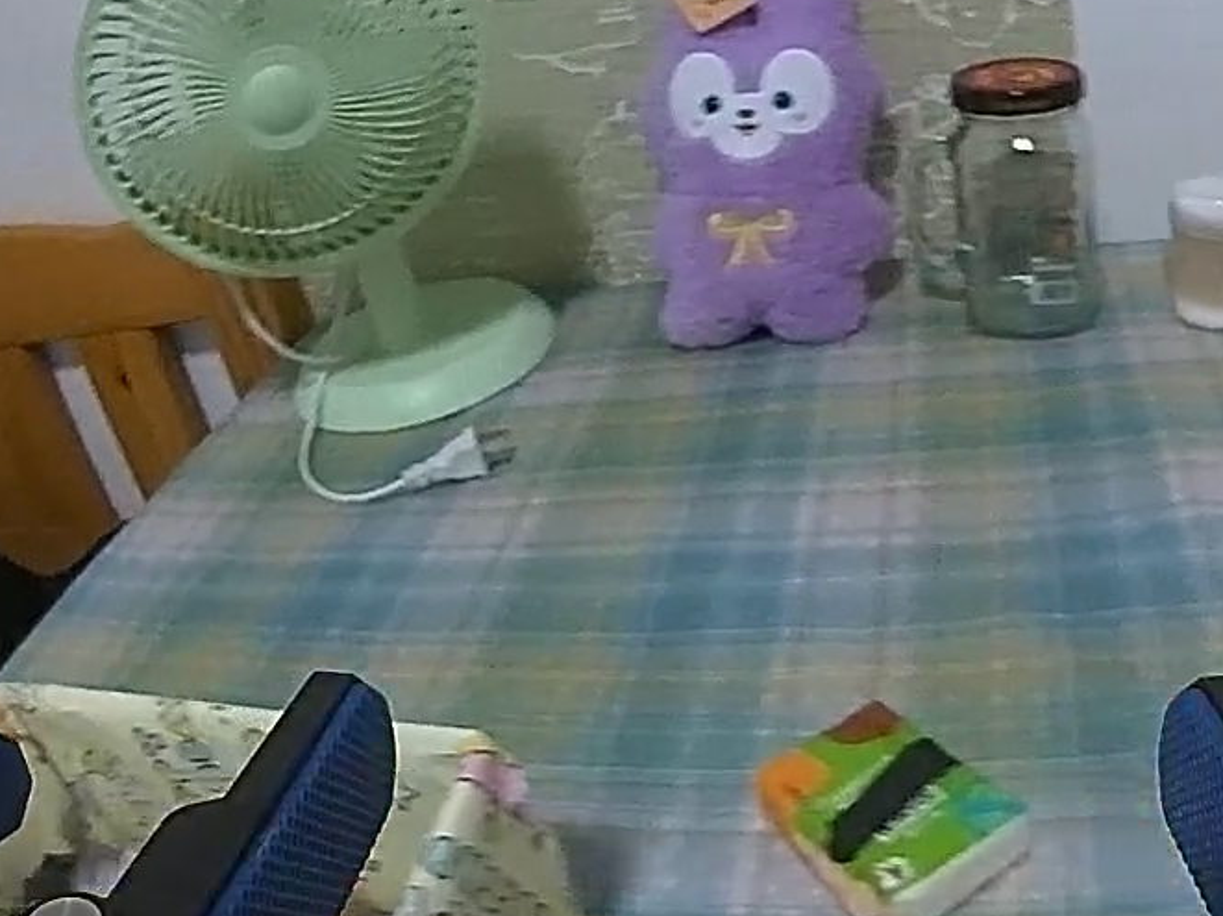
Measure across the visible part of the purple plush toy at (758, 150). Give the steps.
Real size ~ 11.8 cm
Edge pixels: (655, 160), (867, 140)
Size in the image = sqrt((867 - 655)**2 + (160 - 140)**2) = 213 px
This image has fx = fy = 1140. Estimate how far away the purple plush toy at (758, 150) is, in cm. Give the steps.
Distance = focal length * real size / size in the image = 1140 * 11.8 / 213 = 63.2 cm
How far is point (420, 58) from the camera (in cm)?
52.7
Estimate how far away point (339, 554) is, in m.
0.524
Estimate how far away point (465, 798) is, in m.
0.252
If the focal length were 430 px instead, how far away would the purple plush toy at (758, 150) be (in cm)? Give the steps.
Distance = focal length * real size / size in the image = 430 * 11.8 / 213 = 23.8 cm
